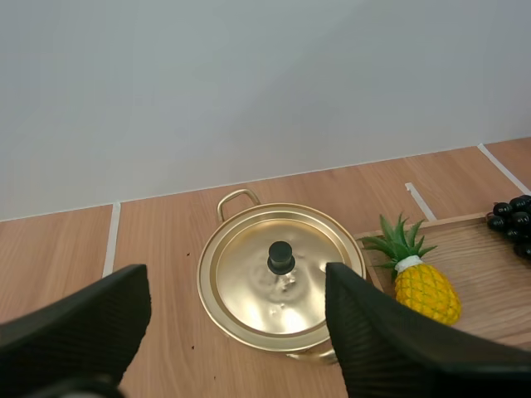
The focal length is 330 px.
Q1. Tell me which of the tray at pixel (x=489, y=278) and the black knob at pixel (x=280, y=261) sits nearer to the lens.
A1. the black knob

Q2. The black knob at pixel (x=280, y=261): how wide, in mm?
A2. 26 millimeters

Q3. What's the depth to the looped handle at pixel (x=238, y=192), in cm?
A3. 38.3 centimeters

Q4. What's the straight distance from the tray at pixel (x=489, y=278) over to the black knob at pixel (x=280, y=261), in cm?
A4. 26.8 centimeters

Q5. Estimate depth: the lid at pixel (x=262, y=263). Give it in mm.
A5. 332 millimeters

